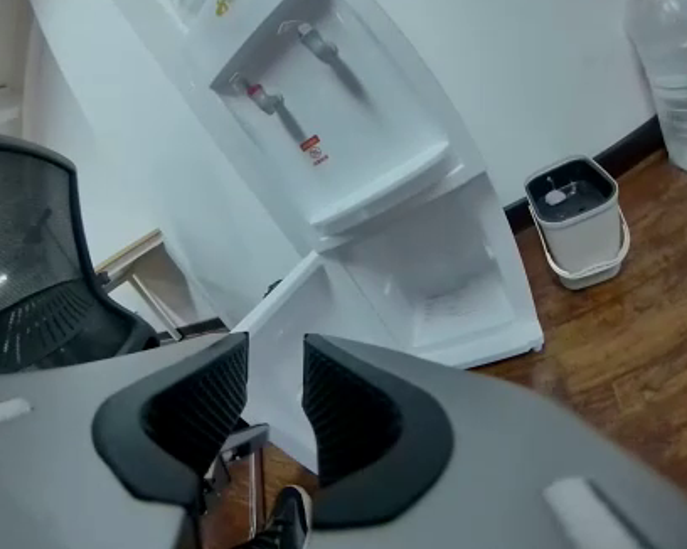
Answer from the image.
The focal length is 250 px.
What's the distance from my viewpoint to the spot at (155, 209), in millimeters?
756

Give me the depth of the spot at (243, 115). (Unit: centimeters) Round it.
33

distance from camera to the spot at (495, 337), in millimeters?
499

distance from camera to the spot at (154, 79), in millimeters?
457

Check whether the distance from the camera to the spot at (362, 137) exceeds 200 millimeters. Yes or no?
Yes.

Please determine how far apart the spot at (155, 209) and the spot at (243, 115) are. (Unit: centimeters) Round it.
69

